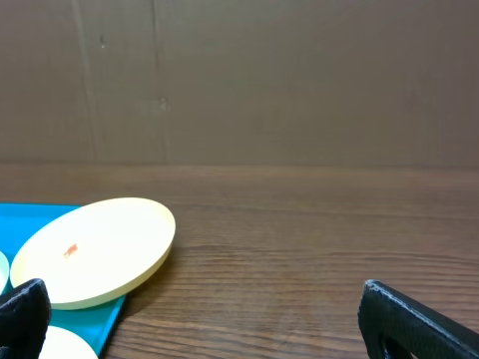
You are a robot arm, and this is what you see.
Q1. For the yellow plate near <98, 250>, what's the left/right correction for the gripper? A rough figure will do.
A1. left 13 cm

Q2. Looking down the gripper's axis, how far ahead of the tips is the yellow plate near <98, 250>? A rough figure will do.
A2. 25 cm

